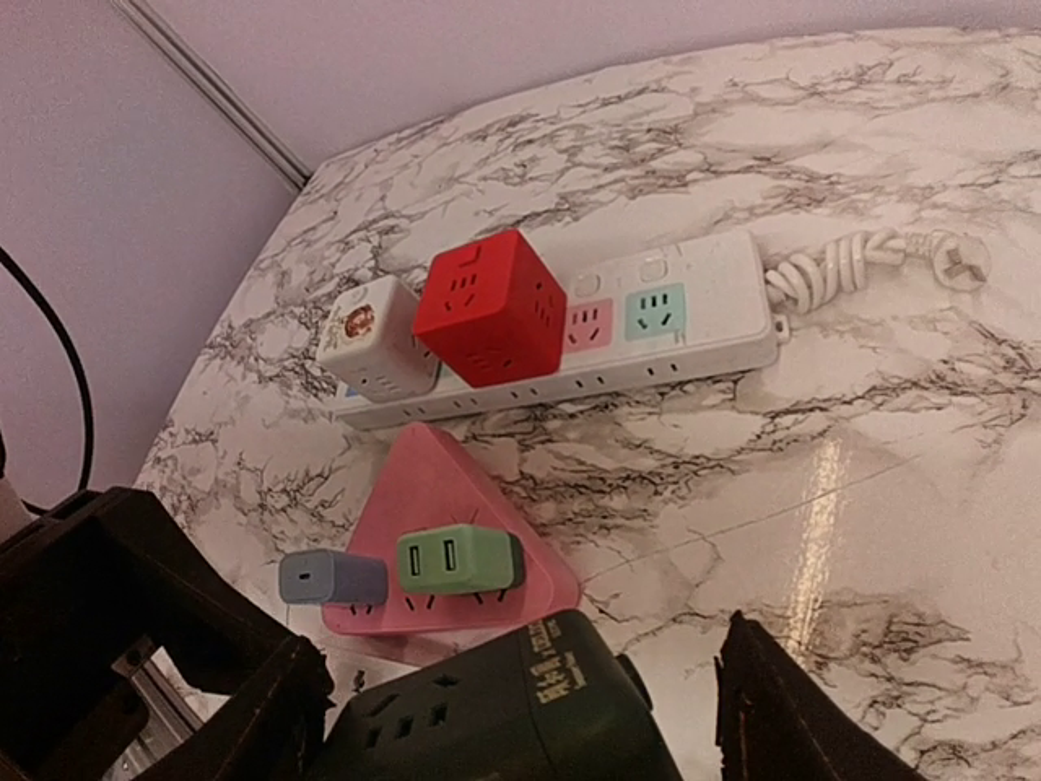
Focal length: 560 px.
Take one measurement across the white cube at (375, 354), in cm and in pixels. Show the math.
Real span ~ 7.5 cm
Opposite edges: (353, 289), (391, 400)
Apparent span = sqrt((391 - 353)**2 + (400 - 289)**2) = 117 px
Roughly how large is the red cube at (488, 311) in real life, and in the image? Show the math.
Real span ~ 7.9 cm
Opposite edges: (467, 246), (511, 381)
Apparent span = sqrt((511 - 467)**2 + (381 - 246)**2) = 142 px
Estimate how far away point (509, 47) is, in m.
0.555
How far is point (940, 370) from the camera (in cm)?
22.1
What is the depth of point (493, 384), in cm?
32.7
